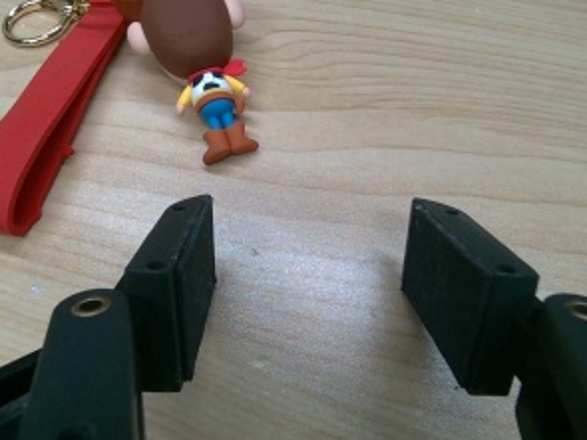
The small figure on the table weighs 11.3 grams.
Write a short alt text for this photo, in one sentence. A robot gripper reaches over a wooden surface towards a small cartoon figure keyring with a strap.
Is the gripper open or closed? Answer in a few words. Open, with nothing between the fingers
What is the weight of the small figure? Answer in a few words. 11.3 grams
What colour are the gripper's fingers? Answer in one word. Black
Depth check: which is nearer the camera, the spot at x=217, y=401 or the spot at x=490, y=154? The spot at x=217, y=401
